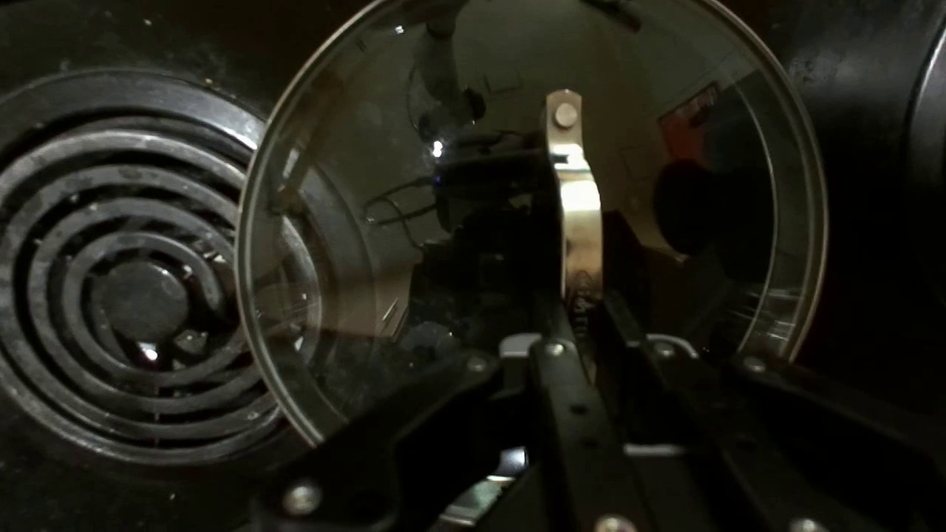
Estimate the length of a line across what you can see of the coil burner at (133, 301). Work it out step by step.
Physical span ≈ 16.8 cm
Opposite edges: (118, 74), (145, 464)
Apparent span = √((145 - 118)² + (464 - 74)²) = 391 px
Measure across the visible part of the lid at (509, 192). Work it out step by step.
Physical span ≈ 20.9 cm
Opposite edges: (238, 241), (813, 138)
Apparent span = √((813 - 238)² + (241 - 138)²) = 584 px
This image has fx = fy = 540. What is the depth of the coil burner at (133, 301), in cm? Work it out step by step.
Distance = focal length × physical span / apparent span = 540 × 16.8 / 391 = 23.2 cm
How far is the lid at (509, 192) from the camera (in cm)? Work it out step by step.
Distance = focal length × physical span / apparent span = 540 × 20.9 / 584 = 19.3 cm
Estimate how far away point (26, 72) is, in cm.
20.0
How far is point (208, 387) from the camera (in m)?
0.240
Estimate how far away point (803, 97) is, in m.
0.228
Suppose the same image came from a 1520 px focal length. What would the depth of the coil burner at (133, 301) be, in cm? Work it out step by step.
Distance = focal length × physical span / apparent span = 1520 × 16.8 / 391 = 65.3 cm
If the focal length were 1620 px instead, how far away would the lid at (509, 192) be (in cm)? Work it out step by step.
Distance = focal length × physical span / apparent span = 1620 × 20.9 / 584 = 58.0 cm
